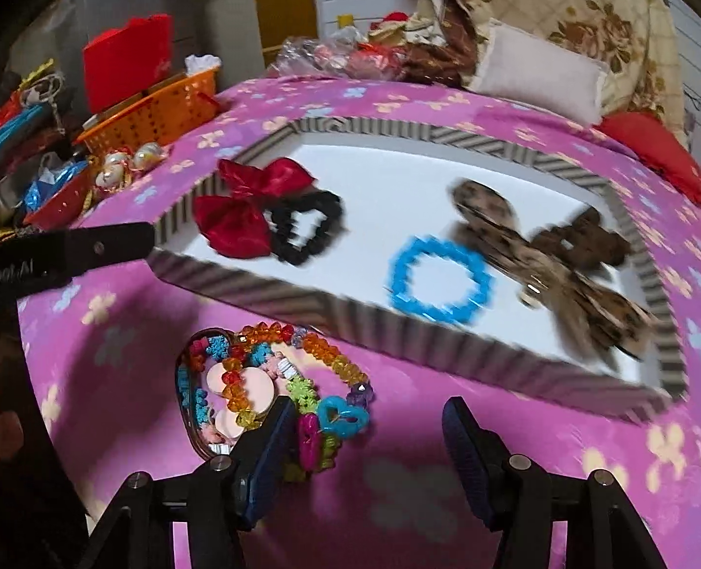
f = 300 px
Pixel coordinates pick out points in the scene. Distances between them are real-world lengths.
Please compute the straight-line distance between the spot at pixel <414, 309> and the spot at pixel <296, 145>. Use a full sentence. The distance of the spot at pixel <414, 309> from the spot at pixel <296, 145> is about 10 inches.
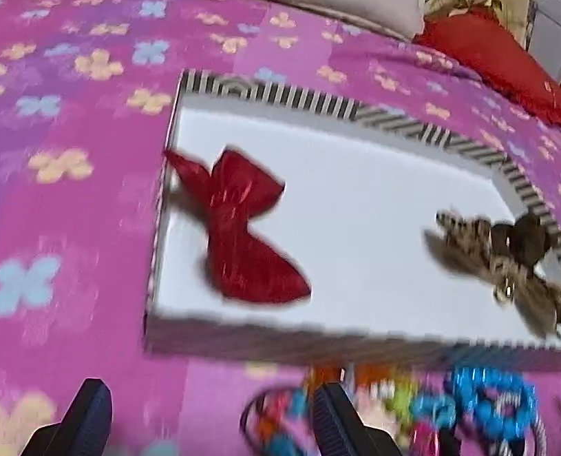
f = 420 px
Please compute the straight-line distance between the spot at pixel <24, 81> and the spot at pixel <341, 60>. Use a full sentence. The distance of the spot at pixel <24, 81> from the spot at pixel <341, 60> is about 15 inches.
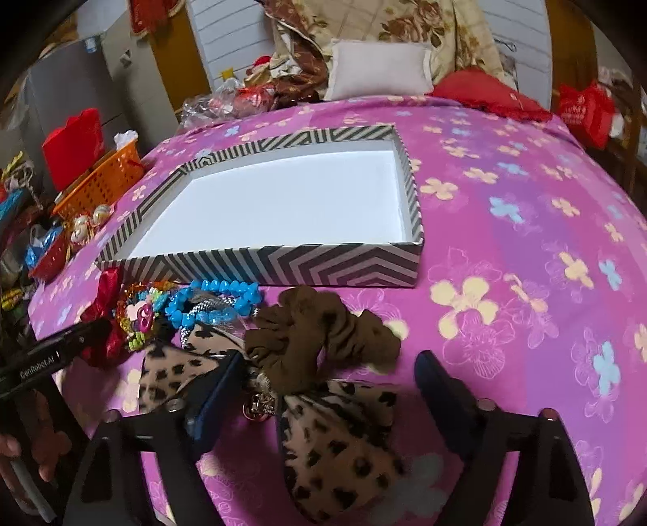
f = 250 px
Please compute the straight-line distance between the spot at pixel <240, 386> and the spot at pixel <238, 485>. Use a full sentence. The distance of the spot at pixel <240, 386> from the spot at pixel <238, 485> is about 2 inches.
